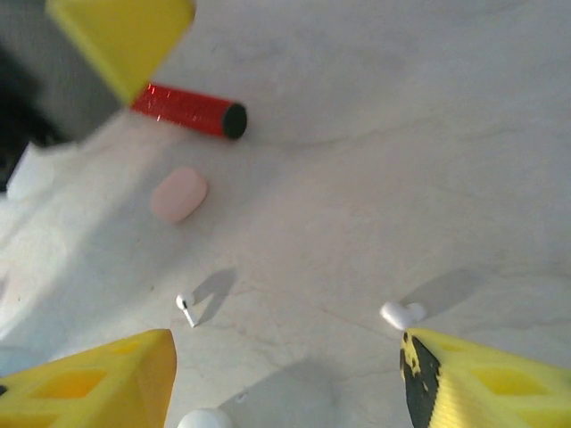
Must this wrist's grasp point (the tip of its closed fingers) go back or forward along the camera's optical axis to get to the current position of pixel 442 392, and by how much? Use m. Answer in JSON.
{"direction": "back", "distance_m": 0.024}

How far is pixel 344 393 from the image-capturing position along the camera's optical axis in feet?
0.782

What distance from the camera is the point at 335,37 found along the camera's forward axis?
37.7 cm

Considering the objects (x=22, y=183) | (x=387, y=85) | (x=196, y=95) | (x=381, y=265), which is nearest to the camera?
(x=381, y=265)

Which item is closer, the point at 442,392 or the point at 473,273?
the point at 442,392

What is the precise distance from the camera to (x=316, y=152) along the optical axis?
327 millimetres

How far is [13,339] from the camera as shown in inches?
15.03

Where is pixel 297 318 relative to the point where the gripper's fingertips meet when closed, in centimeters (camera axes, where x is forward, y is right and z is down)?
(17.9, 1.1, 4.5)

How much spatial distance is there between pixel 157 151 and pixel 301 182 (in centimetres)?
19.5

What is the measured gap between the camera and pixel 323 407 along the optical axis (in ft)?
0.787

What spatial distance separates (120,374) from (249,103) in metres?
0.355

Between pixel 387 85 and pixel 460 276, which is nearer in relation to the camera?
pixel 460 276

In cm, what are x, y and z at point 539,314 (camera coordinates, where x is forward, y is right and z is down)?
(21.5, 16.0, 6.1)

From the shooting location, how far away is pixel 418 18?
344 mm

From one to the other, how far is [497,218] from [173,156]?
324mm

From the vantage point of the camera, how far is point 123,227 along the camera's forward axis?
0.385 m

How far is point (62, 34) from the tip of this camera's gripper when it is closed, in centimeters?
10.6

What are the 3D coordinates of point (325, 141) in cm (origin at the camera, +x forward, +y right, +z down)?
(32.8, 4.1, -6.9)

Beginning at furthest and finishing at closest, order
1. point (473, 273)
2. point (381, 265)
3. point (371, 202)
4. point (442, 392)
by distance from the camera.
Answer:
point (371, 202), point (381, 265), point (473, 273), point (442, 392)

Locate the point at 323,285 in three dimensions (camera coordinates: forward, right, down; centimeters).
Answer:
(27.4, 3.3, 5.5)

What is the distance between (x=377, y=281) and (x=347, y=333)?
44 millimetres

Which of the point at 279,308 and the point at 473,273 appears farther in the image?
the point at 279,308

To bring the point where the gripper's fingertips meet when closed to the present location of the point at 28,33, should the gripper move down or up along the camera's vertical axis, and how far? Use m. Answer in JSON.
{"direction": "up", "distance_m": 0.086}

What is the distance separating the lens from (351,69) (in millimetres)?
350

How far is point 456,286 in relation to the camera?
0.782 feet

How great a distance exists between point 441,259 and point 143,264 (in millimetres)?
275

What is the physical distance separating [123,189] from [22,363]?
209mm
